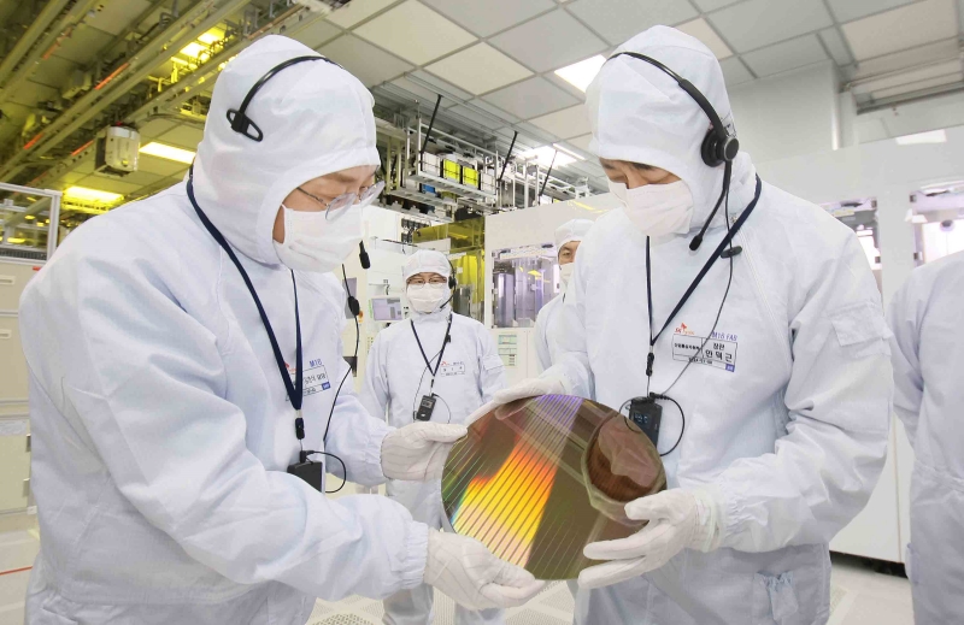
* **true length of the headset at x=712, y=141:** 22.3 centimeters
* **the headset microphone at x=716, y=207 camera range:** 96.5 centimeters
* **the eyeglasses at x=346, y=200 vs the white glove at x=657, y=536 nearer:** the white glove
